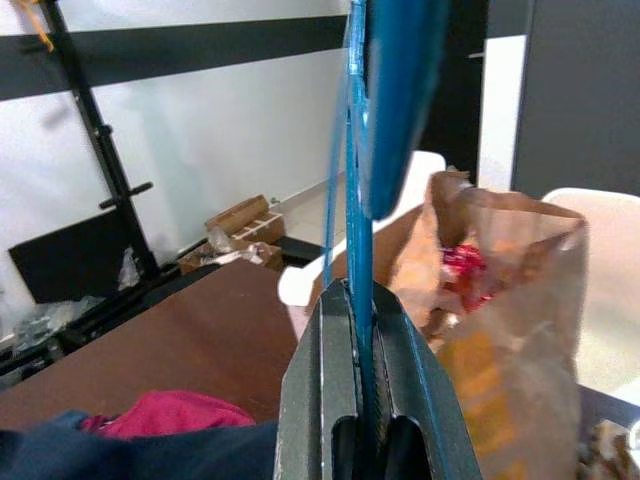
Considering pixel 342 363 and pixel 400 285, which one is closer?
pixel 342 363

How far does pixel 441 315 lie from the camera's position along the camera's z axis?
0.26 meters

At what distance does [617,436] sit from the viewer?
32.1 cm

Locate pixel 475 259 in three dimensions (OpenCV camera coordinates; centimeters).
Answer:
(10.9, 1.8, 28.4)

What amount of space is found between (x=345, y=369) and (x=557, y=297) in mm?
204

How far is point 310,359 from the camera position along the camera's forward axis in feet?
0.26

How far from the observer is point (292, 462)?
6.3cm

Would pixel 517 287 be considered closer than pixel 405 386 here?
No

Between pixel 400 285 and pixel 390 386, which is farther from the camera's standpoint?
pixel 400 285

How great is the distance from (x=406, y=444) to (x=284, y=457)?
19 mm

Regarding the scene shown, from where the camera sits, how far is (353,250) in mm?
86

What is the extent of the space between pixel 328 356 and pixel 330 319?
1.1cm

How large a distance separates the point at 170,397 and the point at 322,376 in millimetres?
462

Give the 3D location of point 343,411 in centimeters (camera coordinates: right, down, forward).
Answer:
(0.4, 2.9, 6.7)

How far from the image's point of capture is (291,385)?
0.07 meters

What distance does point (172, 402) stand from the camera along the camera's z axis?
46.5cm

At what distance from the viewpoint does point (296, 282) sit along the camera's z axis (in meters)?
0.54
